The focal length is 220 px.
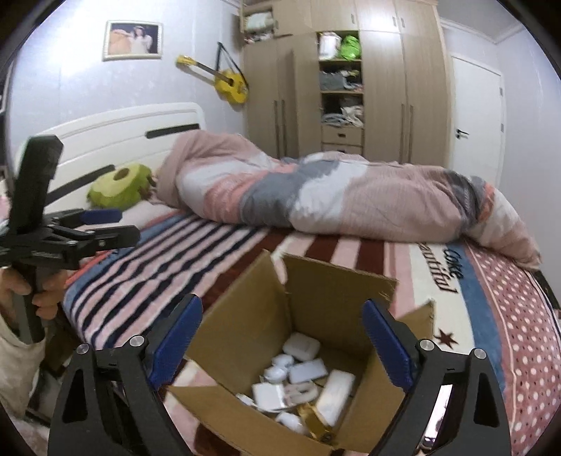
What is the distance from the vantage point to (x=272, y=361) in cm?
28.0

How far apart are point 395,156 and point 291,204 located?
65.18 inches

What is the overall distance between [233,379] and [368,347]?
0.184 metres

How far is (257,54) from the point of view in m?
1.677

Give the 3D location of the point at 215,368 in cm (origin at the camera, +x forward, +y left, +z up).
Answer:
(18.8, 6.6, -13.3)

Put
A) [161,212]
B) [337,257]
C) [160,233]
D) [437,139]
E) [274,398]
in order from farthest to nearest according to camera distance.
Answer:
1. [437,139]
2. [161,212]
3. [160,233]
4. [337,257]
5. [274,398]

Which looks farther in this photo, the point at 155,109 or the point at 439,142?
the point at 439,142

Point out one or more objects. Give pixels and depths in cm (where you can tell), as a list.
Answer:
- white headboard (122, 129): 90.9 cm
- open cardboard box (274, 309): 26.9 cm
- wardrobe (350, 84): 159.1 cm
- green plush (119, 185): 72.3 cm
- phone (438, 413)

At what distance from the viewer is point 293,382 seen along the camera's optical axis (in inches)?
10.00

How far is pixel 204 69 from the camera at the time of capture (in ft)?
4.497

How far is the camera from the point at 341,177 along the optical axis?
0.662 metres

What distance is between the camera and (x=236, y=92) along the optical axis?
5.963 feet

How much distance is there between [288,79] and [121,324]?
2.309 m

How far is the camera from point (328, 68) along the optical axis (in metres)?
1.609

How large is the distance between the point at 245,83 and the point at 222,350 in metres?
2.483

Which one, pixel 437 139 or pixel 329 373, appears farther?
pixel 437 139

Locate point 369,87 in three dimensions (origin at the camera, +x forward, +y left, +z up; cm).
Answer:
(149.2, -81.7, 138.2)

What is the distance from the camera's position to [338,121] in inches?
71.46
